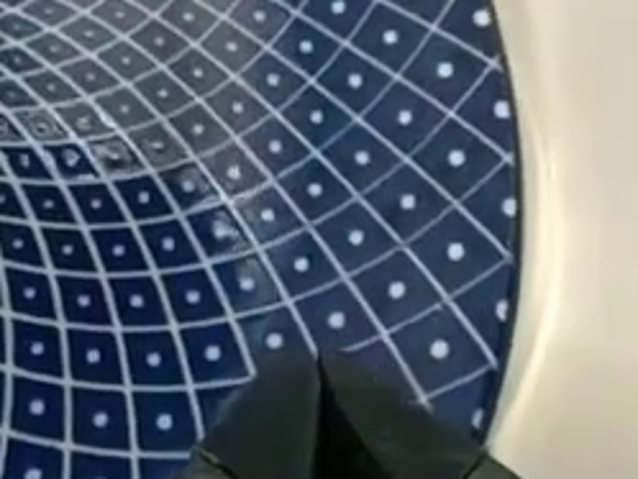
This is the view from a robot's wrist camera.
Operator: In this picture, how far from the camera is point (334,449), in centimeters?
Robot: 8.6 centimeters from the camera.
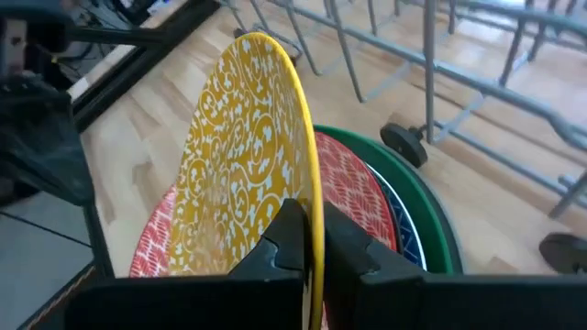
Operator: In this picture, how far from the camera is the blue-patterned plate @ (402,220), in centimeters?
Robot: 19.3 centimeters from the camera.
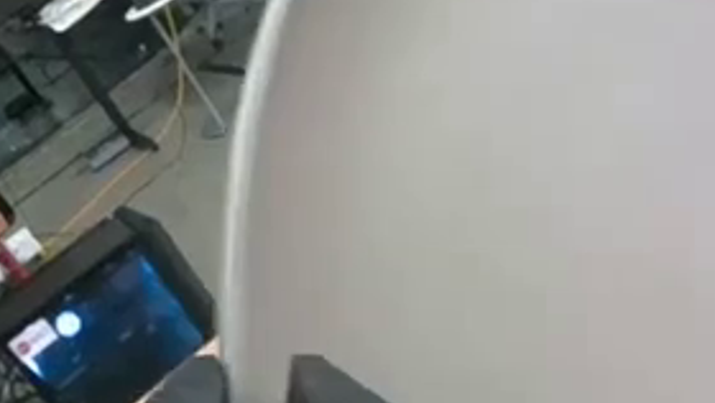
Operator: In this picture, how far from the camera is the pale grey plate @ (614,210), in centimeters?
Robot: 17.0 centimeters from the camera.
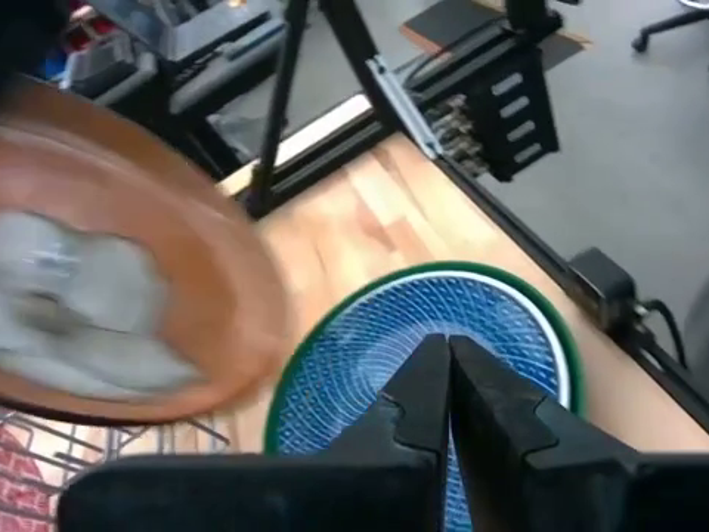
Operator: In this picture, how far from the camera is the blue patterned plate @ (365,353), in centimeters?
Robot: 40.1 centimeters from the camera.
